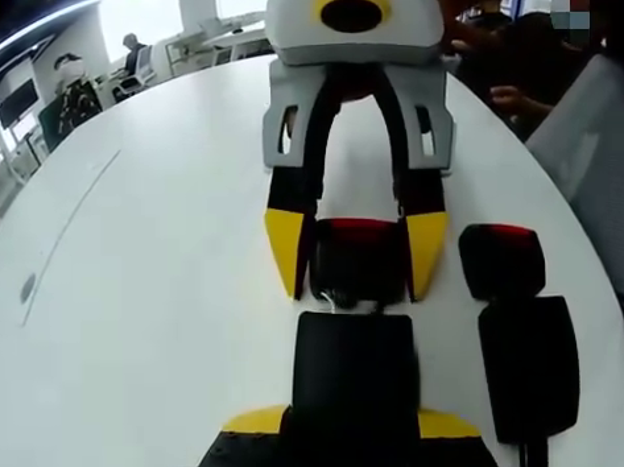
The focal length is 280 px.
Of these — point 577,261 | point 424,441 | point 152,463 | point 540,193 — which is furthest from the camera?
point 540,193

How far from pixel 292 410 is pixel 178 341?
0.299 feet

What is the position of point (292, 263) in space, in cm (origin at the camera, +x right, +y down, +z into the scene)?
(-1.0, 1.5, 14.3)

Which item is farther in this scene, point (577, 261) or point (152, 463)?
point (577, 261)

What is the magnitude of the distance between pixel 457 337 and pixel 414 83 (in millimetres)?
135

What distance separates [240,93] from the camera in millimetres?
404

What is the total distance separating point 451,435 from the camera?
6.4 centimetres

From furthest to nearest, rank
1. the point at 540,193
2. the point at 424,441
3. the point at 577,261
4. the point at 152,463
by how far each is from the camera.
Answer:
the point at 540,193 → the point at 577,261 → the point at 152,463 → the point at 424,441

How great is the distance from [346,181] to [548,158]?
0.253m

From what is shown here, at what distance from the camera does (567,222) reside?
0.576 ft

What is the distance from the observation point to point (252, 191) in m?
0.221

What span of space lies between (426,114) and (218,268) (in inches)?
5.96

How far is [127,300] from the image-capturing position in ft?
0.543

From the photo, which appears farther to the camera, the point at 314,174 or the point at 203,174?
the point at 203,174

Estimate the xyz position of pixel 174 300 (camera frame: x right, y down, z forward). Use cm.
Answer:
(-9.0, 3.9, 16.1)

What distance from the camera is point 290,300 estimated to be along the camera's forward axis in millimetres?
154

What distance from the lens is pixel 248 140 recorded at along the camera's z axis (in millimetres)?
281

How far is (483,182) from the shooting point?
211 millimetres

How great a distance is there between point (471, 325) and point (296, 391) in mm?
103

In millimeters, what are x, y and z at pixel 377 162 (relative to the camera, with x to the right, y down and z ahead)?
(55, -62, 232)

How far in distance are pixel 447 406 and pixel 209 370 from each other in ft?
0.411

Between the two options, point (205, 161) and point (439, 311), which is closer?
point (439, 311)

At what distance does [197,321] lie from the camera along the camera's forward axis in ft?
0.492
